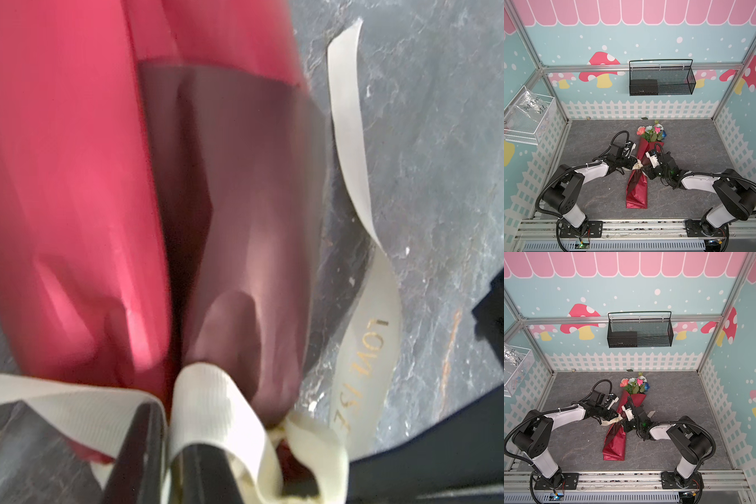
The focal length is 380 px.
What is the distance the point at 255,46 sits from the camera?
0.10m

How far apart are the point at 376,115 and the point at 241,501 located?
229 mm

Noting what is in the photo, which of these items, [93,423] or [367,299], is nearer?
[93,423]

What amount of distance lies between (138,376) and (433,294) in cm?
21.4

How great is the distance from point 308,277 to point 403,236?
15.5 cm

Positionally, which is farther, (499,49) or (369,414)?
(499,49)

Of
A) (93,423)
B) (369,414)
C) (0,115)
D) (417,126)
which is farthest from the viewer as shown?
(417,126)

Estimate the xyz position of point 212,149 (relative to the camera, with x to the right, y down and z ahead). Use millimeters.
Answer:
(-11, -25, 96)

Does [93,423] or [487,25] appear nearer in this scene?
[93,423]

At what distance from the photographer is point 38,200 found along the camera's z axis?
8.4cm

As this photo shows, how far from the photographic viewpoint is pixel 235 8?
0.320 feet

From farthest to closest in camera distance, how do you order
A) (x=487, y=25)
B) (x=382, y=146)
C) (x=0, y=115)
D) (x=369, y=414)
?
1. (x=487, y=25)
2. (x=382, y=146)
3. (x=369, y=414)
4. (x=0, y=115)

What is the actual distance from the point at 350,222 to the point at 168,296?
5.82 inches

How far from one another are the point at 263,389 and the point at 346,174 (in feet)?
0.49

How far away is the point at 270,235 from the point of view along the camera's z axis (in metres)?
0.10

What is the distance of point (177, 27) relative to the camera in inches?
3.83

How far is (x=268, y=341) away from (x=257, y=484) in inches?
1.21

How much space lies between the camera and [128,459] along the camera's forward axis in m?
0.07

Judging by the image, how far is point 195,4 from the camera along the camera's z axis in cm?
9.5

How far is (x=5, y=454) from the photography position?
0.12 meters

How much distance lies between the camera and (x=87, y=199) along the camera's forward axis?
8.7 centimetres

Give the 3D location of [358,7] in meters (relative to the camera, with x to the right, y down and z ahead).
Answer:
(0.067, -0.149, 0.251)

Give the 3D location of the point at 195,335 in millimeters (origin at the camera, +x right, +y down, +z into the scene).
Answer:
(-15, 20, 101)
